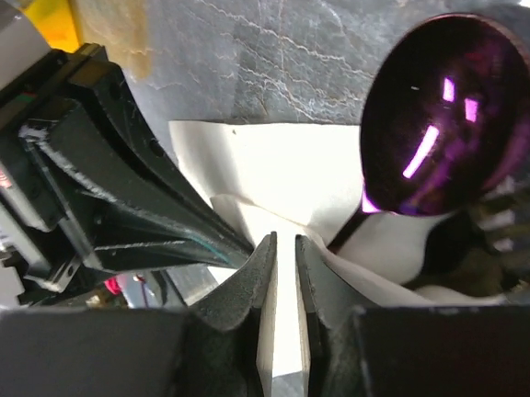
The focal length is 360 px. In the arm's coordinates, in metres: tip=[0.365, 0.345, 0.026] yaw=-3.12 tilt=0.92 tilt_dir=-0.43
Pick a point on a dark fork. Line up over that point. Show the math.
Dark fork: at (463, 262)
Going straight down, the gripper lands at: (305, 234)
Error right in the picture ≈ 0.065 m
Error up in the picture ≈ 0.026 m, after correcting for the viewing angle (in raw pixels, the point is below the landing spot)
Picture right, in the arm's axes = (cos(yaw), sin(yaw)) = (cos(-3.12), sin(-3.12)) = (-1.000, -0.022)
Picture up, in the arm's axes = (-sin(yaw), cos(yaw)) = (0.022, -1.000)
Move = error right × picture right + error up × picture up = 0.065 × (-1.000, -0.022) + 0.026 × (0.022, -1.000) = (-0.064, -0.027) m
New position = tip + move = (0.365, 0.345) + (-0.064, -0.027) = (0.301, 0.318) m
Distance to move = √((-0.064)² + (-0.027)²) = 0.069 m
Lined up already (within 0.02 m)? 0.069 ≥ 0.02, so no
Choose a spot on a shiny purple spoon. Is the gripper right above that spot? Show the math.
Shiny purple spoon: at (453, 105)
Going straight down, the gripper lands at: (305, 234)
Error right in the picture ≈ 0.056 m
Error up in the picture ≈ 0.070 m
Picture right, in the arm's axes = (cos(yaw), sin(yaw)) = (cos(-3.12), sin(-3.12)) = (-1.000, -0.022)
Picture up, in the arm's axes = (-sin(yaw), cos(yaw)) = (0.022, -1.000)
Move = error right × picture right + error up × picture up = 0.056 × (-1.000, -0.022) + 0.070 × (0.022, -1.000) = (-0.054, -0.071) m
New position = tip + move = (0.365, 0.345) + (-0.054, -0.071) = (0.311, 0.274) m
Distance to move = √((-0.054)² + (-0.071)²) = 0.089 m
Lined up (within 0.02 m)? 0.089 ≥ 0.02, so no
